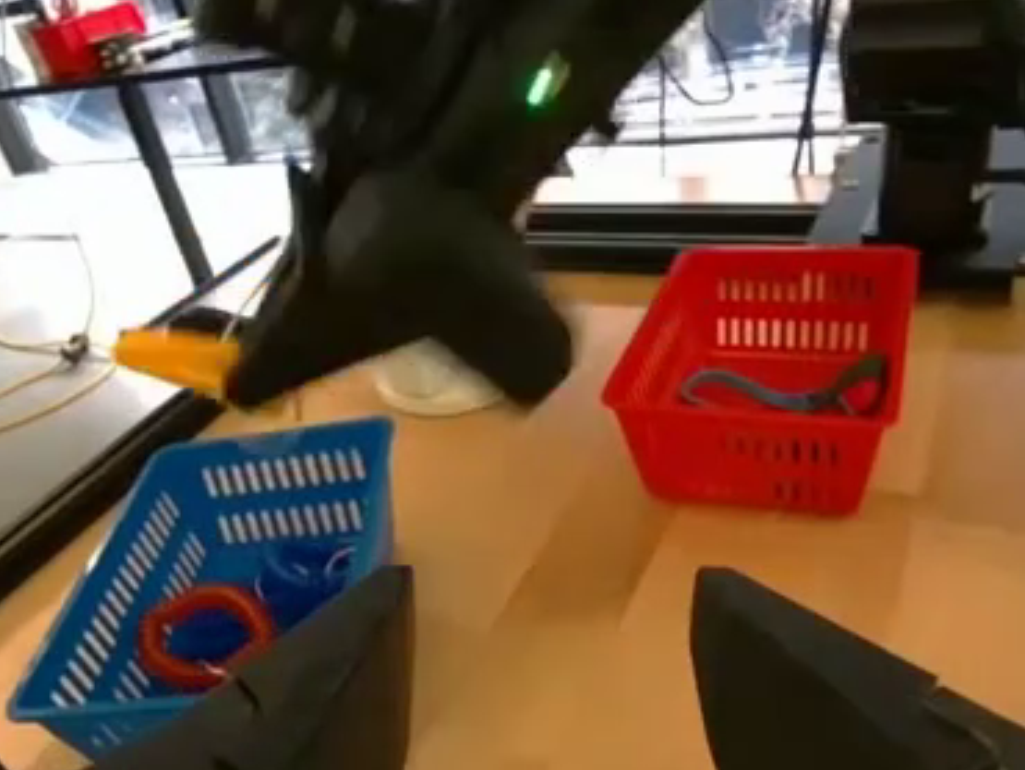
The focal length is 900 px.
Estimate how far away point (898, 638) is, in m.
0.313
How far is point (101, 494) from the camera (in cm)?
47.7
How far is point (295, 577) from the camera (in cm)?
37.7
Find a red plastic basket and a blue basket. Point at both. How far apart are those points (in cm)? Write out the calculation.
Red plastic basket: pixel (765, 314), depth ≈ 46.6 cm
Blue basket: pixel (234, 497), depth ≈ 41.1 cm
Gap across the image ≈ 27.8 cm
Depth gap = 46.6 - 41.1 = 5.5 cm
Distance = √(gap across the image² + depth gap²) = √(27.8² + 5.5²) = 28.3 cm
